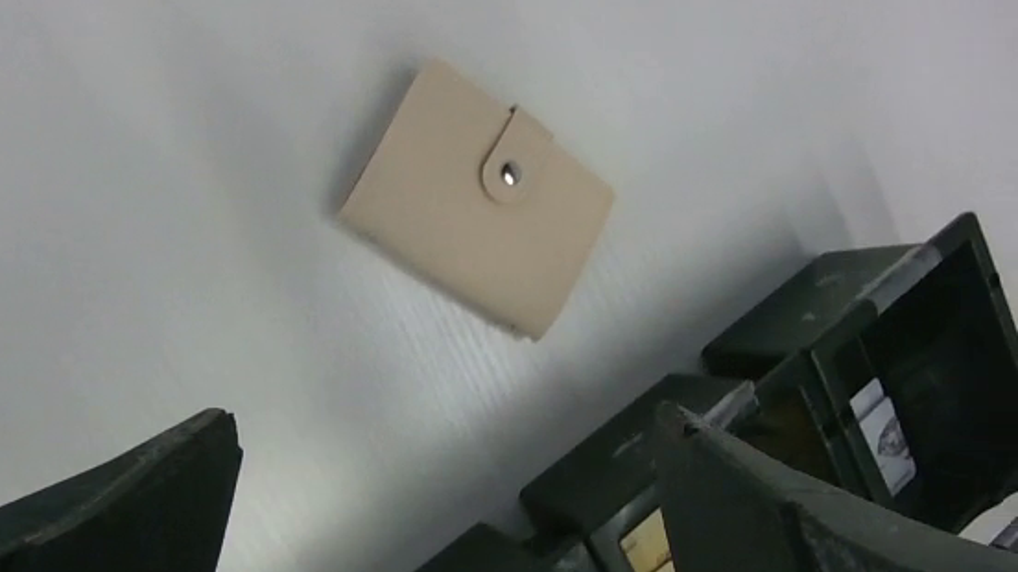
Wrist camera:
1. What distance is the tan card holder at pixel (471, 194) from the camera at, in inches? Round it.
Around 12 inches
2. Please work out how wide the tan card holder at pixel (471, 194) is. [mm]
Around 103 millimetres
